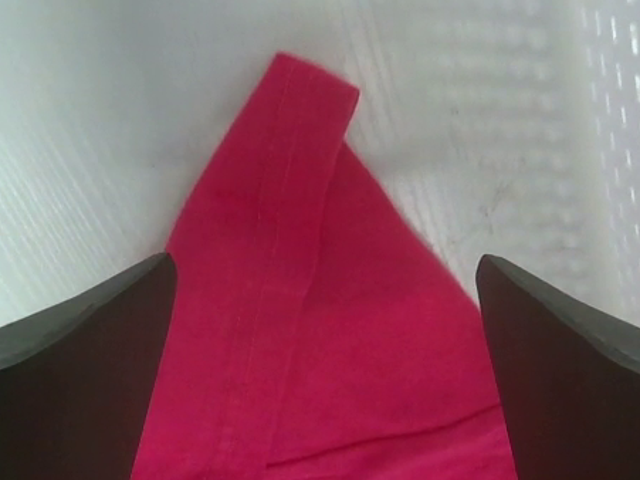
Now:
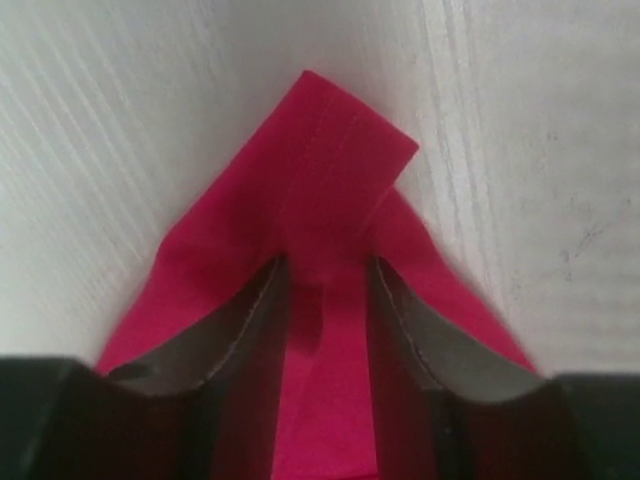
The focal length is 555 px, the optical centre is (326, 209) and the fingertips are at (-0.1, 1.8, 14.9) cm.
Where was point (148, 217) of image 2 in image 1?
[154, 205]
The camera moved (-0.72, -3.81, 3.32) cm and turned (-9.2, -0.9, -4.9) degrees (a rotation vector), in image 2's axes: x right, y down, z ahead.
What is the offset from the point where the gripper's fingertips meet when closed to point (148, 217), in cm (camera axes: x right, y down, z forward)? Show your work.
Same point in image 1: (154, 205)
Lens distortion: small
Without the rotation = (154, 205) rotated by (9.2, 0.9, 4.9) degrees = (166, 101)
Disparity in y = 101 - 217 = -116 px
Pixels from centre = 101 - 209 = -108 px
Depth = (focal length * move down - pixels from centre * move ahead) / disparity = (555 * (-3.81) - (-108) * 3.32) / (-116) = (-2114.55 - (-358.56)) / (-116) = -1755.99 / (-116) = 15.1 cm
Right of the camera = (x - centre x) * depth / focal length = (148 - 326) * 15.1 / 555 = -4.8 cm
Down from the camera = (y - centre y) * depth / focal length = (217 - 209) * 15.1 / 555 = 0.2 cm
From the fingertips = (right, down, depth) - fingertips = (-4.8, 0.2, 15.1) - (-0.1, 1.8, 14.9) = (-4.7, -1.6, 0.2) cm
Would the fingertips close on that exact spot? maybe
